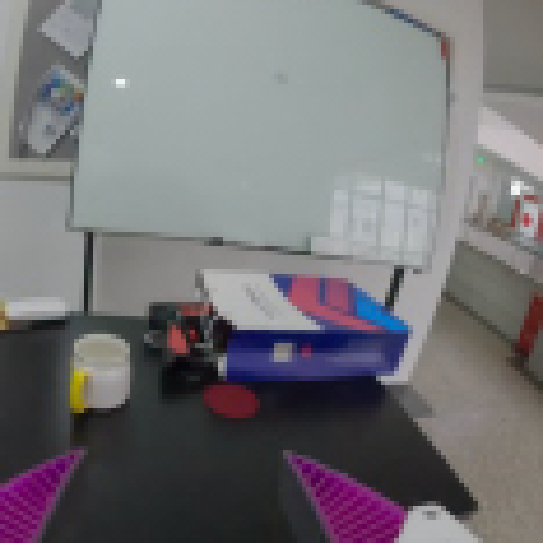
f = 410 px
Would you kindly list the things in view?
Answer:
Mug, colorful box, red disc, black-and-red object, table, whiteboard, papers
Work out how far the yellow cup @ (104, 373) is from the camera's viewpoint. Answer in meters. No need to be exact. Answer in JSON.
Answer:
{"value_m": 0.51}
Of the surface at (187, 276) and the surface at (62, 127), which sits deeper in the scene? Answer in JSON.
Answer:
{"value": "surface at (187, 276)"}
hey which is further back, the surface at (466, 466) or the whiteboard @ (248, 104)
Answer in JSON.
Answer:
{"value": "surface at (466, 466)"}
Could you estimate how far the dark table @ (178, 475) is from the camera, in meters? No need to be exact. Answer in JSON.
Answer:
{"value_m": 0.45}
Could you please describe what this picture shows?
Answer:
A gripper's view of a black table holding several items, with a large board on a stand behind it and an open indoor area to the right.
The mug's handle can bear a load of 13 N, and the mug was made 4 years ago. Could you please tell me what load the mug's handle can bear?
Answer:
13 N
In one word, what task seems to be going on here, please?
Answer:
Manipulation
